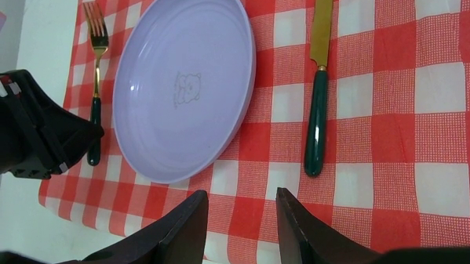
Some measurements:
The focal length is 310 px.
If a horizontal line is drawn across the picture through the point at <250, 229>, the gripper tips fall above it.
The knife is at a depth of 24.5 cm.
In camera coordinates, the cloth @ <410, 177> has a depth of 19.6 cm.
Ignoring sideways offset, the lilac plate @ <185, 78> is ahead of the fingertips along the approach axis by 18.6 cm.
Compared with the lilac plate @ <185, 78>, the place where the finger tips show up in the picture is lower.
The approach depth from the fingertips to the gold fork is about 29.0 cm.
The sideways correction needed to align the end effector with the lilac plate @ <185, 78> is 6.3 cm left.
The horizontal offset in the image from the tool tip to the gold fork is 18.9 cm left.
